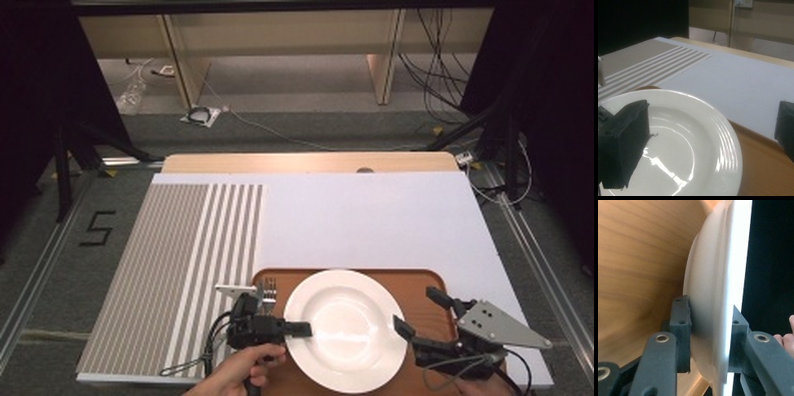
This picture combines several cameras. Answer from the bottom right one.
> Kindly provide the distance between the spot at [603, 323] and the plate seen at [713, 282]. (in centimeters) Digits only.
6.1
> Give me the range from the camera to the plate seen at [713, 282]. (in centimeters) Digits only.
8.5
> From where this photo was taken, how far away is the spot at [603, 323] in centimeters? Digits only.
9.0
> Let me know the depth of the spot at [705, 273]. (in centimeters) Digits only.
9.0
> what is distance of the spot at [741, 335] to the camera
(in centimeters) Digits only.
7.9
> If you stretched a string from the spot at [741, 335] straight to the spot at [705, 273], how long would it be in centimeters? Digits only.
3.4
